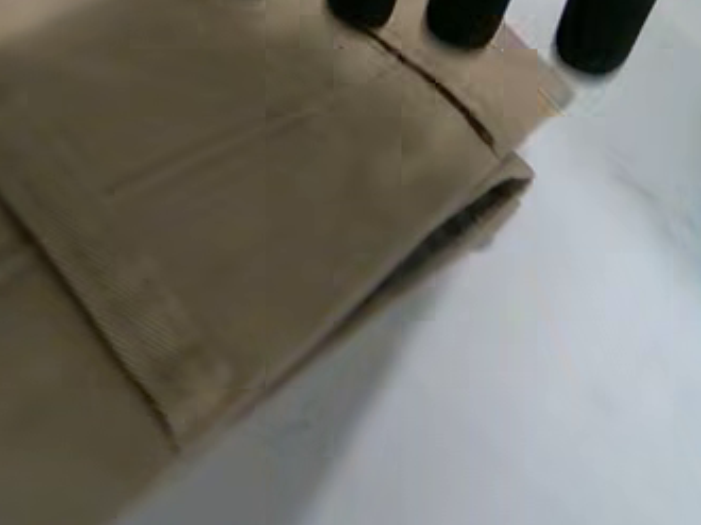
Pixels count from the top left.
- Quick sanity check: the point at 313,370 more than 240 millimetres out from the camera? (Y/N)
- N
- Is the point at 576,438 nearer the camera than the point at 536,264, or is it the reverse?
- the point at 576,438
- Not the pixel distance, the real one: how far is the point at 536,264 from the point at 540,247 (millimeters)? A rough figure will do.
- 9 millimetres
